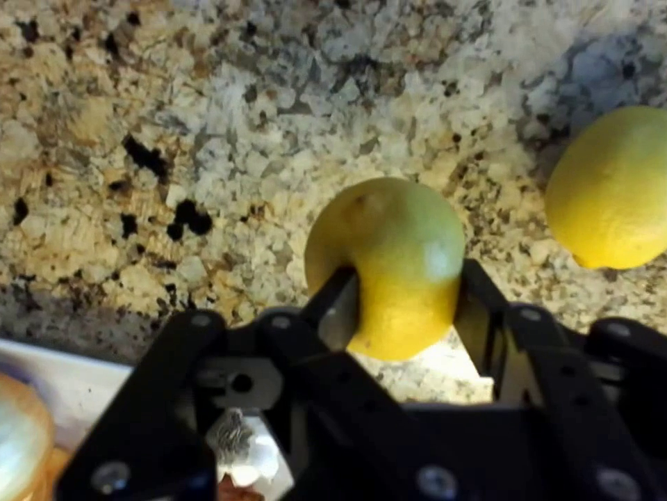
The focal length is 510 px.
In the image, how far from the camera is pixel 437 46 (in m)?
0.24

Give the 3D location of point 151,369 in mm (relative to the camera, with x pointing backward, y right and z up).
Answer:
(-102, -37, -24)

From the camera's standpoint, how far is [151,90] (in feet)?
0.87

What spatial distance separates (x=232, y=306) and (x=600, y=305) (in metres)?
0.20

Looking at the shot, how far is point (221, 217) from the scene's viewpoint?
0.927 feet

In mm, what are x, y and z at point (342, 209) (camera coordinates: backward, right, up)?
(-166, 3, 13)

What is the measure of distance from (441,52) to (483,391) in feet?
0.61

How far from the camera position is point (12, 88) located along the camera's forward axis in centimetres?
27.2

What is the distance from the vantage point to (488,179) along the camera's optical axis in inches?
10.27

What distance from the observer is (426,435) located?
79 mm

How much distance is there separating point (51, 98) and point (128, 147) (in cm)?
4.9

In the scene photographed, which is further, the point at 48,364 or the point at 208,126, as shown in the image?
the point at 48,364

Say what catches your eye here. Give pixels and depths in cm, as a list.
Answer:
- counter (142, 140): 27.3 cm

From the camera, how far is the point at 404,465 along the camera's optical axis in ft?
0.24

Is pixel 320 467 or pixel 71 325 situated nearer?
pixel 320 467

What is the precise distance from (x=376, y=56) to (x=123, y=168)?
0.491ft

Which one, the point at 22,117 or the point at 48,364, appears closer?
the point at 22,117

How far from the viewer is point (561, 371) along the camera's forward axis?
3.93 inches
